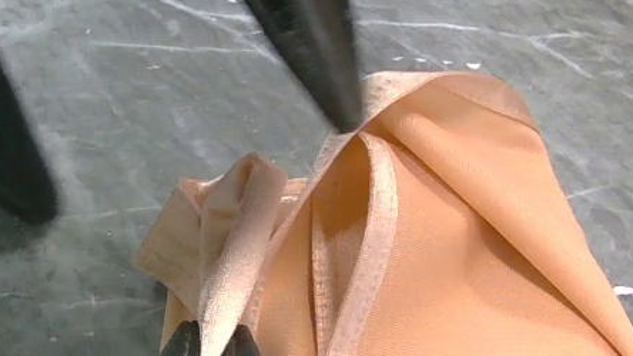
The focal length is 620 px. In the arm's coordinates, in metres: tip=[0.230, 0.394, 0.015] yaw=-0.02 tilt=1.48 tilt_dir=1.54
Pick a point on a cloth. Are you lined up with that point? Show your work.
Cloth: pixel (409, 278)
Where the gripper would land if lowered vertically: (218, 338)
Gap right in the picture ≈ 0.048 m
Gap up in the picture ≈ 0.016 m
Picture right, in the arm's axes = (cos(yaw), sin(yaw)) = (cos(-0.02), sin(-0.02)) = (1.000, -0.020)
Picture up, in the arm's axes = (-sin(yaw), cos(yaw)) = (0.020, 1.000)
Move = gap right * picture right + gap up * picture up = 0.048 * (1.000, -0.020) + 0.016 * (0.020, 1.000) = (0.048, 0.015) m
Target = tip + move = (0.230, 0.394) + (0.048, 0.015) = (0.278, 0.409) m
Distance to move = sqrt(0.048^2 + 0.015^2) = 0.050 m
Lined up (within 0.02 m)? 0.050 >= 0.02, so no
